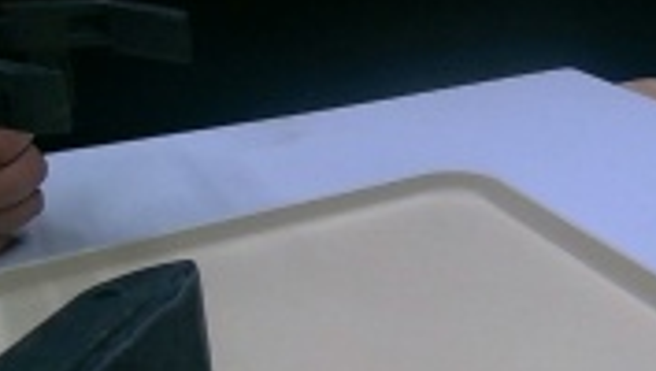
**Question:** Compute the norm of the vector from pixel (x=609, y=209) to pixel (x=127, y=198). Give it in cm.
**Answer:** about 26.8 cm

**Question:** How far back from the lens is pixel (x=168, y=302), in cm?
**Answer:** about 8.3 cm

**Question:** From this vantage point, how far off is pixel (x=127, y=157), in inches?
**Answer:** about 21.8 in

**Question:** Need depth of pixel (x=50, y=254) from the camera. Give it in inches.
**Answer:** about 16.8 in

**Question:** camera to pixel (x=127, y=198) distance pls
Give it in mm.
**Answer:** about 486 mm

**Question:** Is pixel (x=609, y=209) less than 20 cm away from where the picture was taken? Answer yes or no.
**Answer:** no

